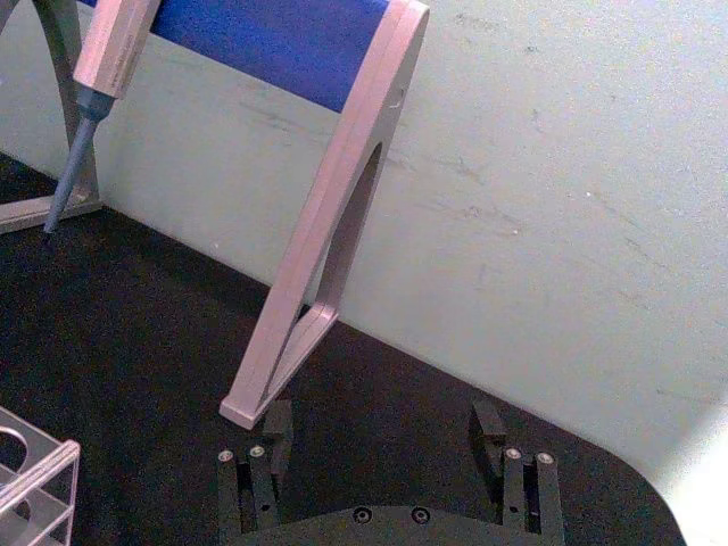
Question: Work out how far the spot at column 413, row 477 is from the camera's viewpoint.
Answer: 31.2 cm from the camera.

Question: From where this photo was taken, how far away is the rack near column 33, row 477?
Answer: Approximately 15.5 cm.

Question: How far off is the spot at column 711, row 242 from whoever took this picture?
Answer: The depth is 34.8 cm.

